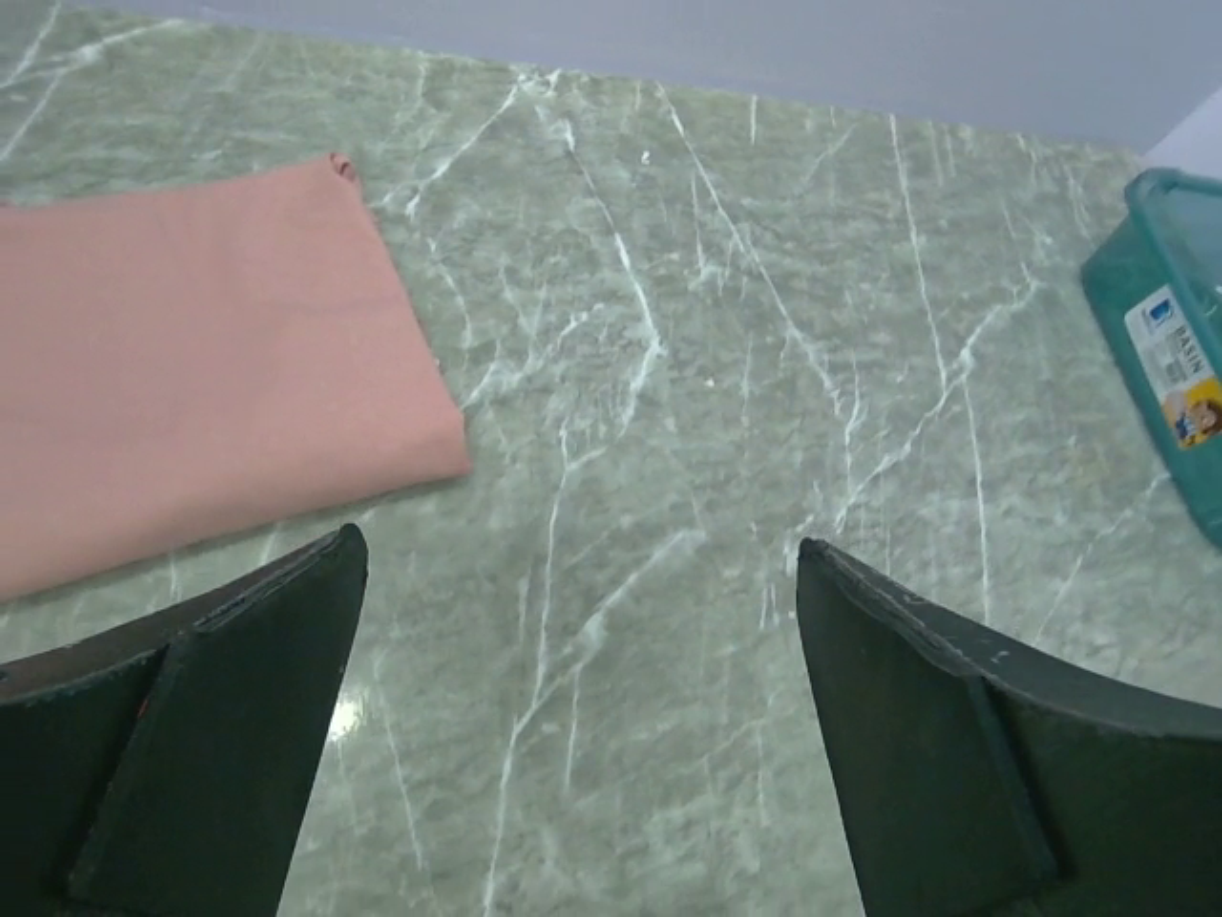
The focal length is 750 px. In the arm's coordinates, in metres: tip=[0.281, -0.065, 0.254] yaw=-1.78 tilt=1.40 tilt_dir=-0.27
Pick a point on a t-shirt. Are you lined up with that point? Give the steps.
T-shirt: pixel (191, 363)
Where the gripper would land if lowered straight down: (446, 737)
Error right in the image ≈ -0.149 m
Error up in the image ≈ 0.166 m
Image right, in the arm's axes = (cos(yaw), sin(yaw)) = (cos(-1.78), sin(-1.78)) = (-0.208, -0.978)
Image up, in the arm's axes = (-sin(yaw), cos(yaw)) = (0.978, -0.208)
Move = error right × image right + error up × image up = -0.149 × (-0.208, -0.978) + 0.166 × (0.978, -0.208) = (0.193, 0.111) m
Goal = tip + move = (0.281, -0.065) + (0.193, 0.111) = (0.474, 0.046) m
Length of the move = √(0.193² + 0.111²) = 0.223 m
Lined up (within 0.02 m)? 0.223 ≥ 0.02, so no
